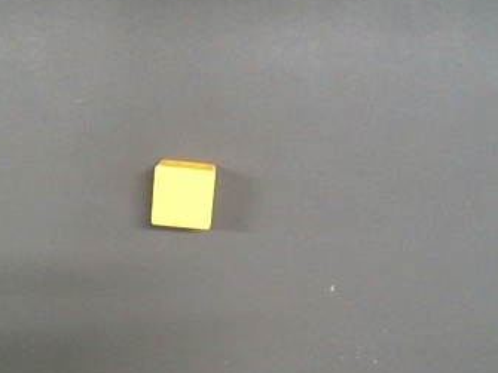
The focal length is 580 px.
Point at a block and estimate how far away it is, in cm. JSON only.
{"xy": [182, 201], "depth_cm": 47.4}
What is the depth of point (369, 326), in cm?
55.2
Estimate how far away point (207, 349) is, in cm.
55.9
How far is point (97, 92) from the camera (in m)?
0.506
